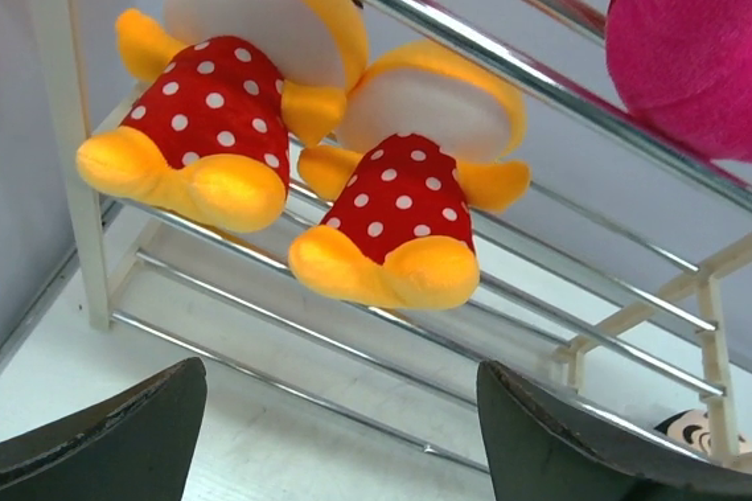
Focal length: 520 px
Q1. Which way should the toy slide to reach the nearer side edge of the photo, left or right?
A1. Left.

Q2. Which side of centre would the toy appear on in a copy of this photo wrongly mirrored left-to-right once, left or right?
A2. Right.

